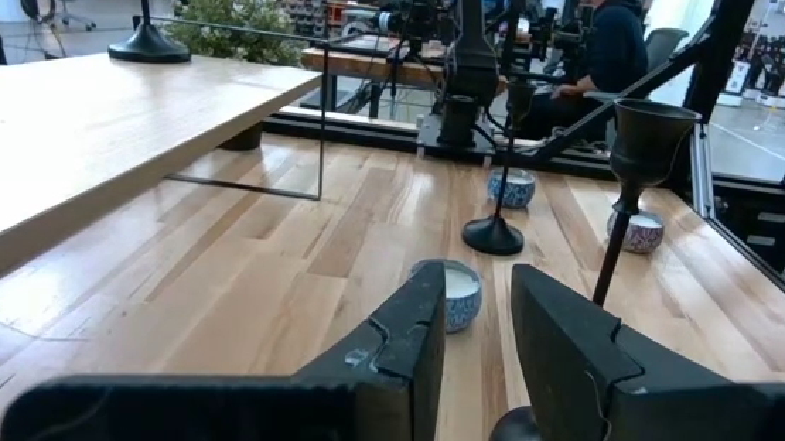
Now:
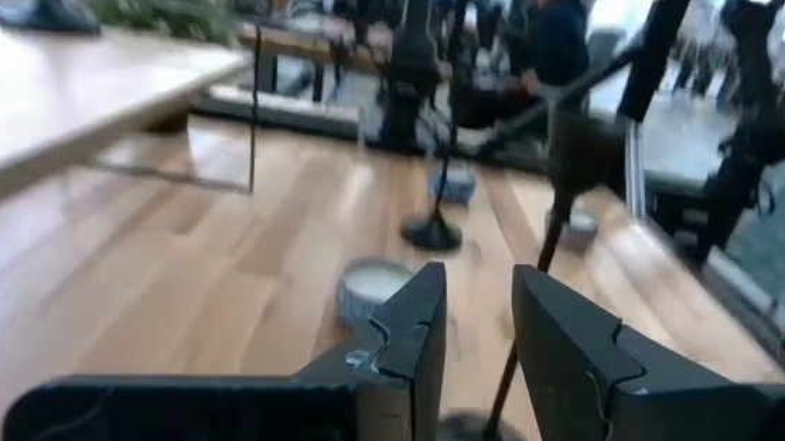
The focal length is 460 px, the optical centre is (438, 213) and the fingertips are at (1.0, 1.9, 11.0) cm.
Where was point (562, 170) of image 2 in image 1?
[628, 162]
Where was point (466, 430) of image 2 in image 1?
[533, 424]
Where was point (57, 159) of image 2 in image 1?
[151, 173]
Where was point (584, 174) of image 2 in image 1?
[653, 166]
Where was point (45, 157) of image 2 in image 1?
[142, 172]
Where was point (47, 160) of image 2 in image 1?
[143, 175]
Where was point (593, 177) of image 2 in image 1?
[661, 170]
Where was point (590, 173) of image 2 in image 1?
[659, 164]
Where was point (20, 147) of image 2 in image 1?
[121, 163]
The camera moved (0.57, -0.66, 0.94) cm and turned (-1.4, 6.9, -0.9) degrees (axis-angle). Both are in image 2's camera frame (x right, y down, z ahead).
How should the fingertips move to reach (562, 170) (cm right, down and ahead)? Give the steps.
Same point in image 1: (628, 162)
Lens distortion: small
Without the rotation = (628, 162) rotated by (1.4, -6.9, 0.9) degrees = (567, 155)
Disparity in y = 155 - 170 = -15 px
Pixels from centre = 155 - 213 = -58 px
Depth = (focal length × move down - pixels from centre × move ahead) / disparity = (460 × (-0.66) - (-58) × 0.94) / (-15) = (-303.6 - (-54.52)) / (-15) = -249.08 / (-15) = 16.6 cm
Right of the camera = (x - centre x) × depth / focal length = (562 - 438) × 16.6 / 460 = 4.5 cm
Down from the camera = (y - centre y) × depth / focal length = (170 - 213) × 16.6 / 460 = -1.6 cm
From the fingertips = (right, down, depth) - fingertips = (4.5, -1.6, 16.6) - (1.0, 1.9, 11.0) = (3.5, -3.5, 5.6) cm
Would closing now pinch that exact spot? no
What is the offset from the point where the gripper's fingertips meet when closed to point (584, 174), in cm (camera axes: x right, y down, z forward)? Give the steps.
Same point in image 1: (653, 166)
Lens distortion: small
Without the rotation = (653, 166) rotated by (1.4, -6.9, 0.9) degrees = (590, 160)
Disparity in y = 160 - 174 = -14 px
Pixels from centre = 160 - 213 = -53 px
Depth = (focal length × move down - pixels from centre × move ahead) / disparity = (460 × (-0.66) - (-53) × 0.94) / (-14) = (-303.6 - (-49.82)) / (-14) = -253.78 / (-14) = 18.1 cm
Right of the camera = (x - centre x) × depth / focal length = (584 - 438) × 18.1 / 460 = 5.7 cm
Down from the camera = (y - centre y) × depth / focal length = (174 - 213) × 18.1 / 460 = -1.5 cm
From the fingertips = (right, down, depth) - fingertips = (5.7, -1.5, 18.1) - (1.0, 1.9, 11.0) = (4.7, -3.4, 7.1) cm
Would closing now pinch that exact spot? no
